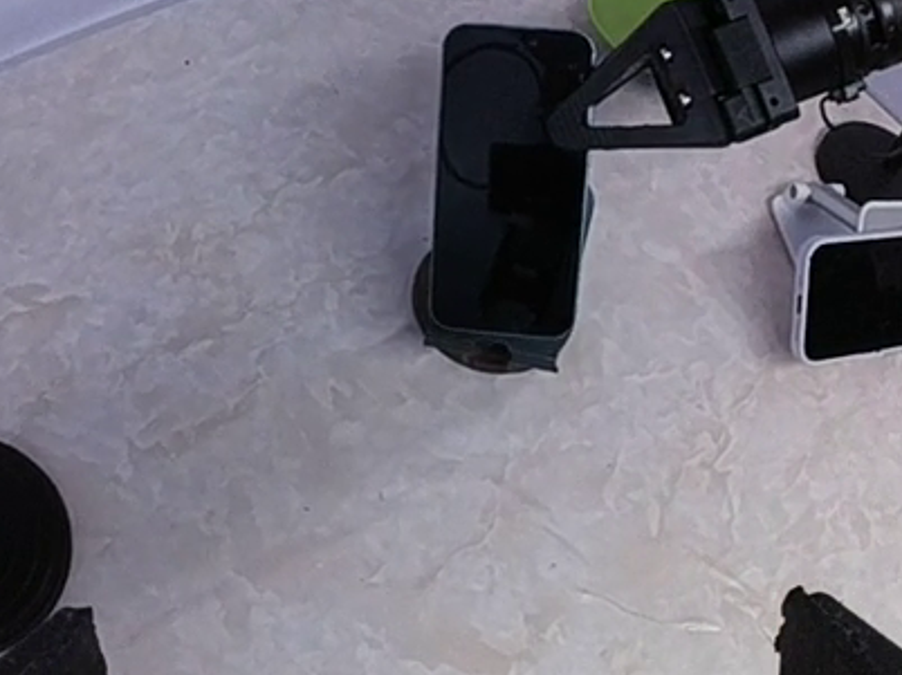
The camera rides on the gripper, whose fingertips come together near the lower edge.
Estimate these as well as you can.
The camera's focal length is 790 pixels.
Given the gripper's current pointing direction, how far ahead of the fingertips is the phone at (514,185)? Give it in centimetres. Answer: Roughly 29.0 centimeters ahead of the tips.
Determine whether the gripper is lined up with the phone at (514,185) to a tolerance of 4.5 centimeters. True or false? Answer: False.
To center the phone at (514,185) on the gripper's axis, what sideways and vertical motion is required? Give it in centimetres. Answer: The gripper should go 3.9 centimeters right and 4.4 centimeters down.
